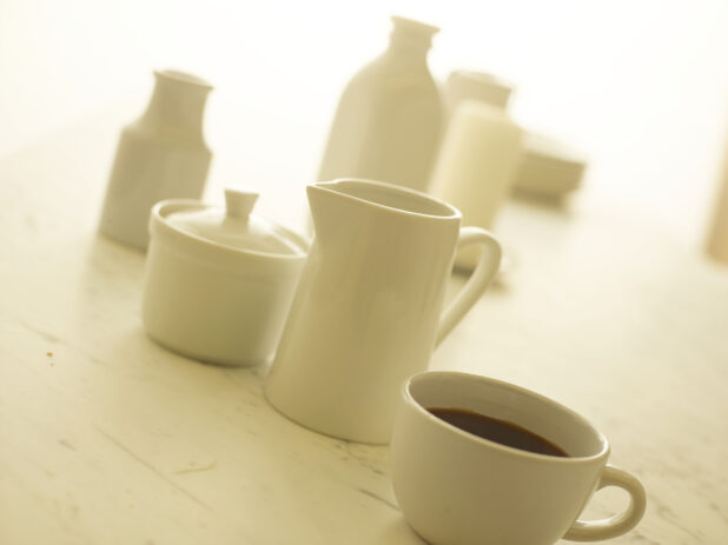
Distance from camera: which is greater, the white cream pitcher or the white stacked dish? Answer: the white stacked dish
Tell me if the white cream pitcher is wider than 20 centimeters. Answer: no
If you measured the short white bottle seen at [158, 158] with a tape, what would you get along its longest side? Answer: about 11 centimeters
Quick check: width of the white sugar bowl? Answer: about 8 centimeters
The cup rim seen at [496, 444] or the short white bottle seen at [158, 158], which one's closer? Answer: the cup rim
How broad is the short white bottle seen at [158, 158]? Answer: about 6 centimeters
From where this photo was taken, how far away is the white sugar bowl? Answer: about 73 centimeters
